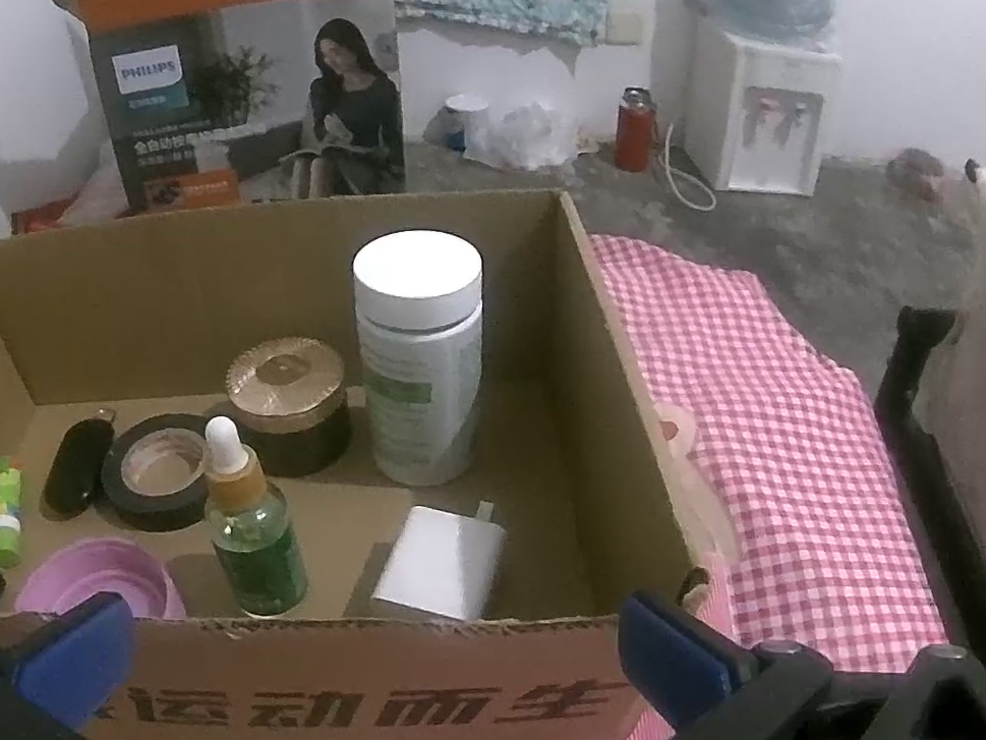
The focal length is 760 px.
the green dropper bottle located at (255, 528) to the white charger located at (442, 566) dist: 2.7 inches
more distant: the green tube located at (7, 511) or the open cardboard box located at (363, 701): the green tube
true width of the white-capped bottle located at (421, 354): 1.9 inches
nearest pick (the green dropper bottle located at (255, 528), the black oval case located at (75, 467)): the green dropper bottle
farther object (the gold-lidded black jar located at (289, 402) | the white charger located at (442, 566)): the gold-lidded black jar
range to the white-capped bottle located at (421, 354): 11.2 inches
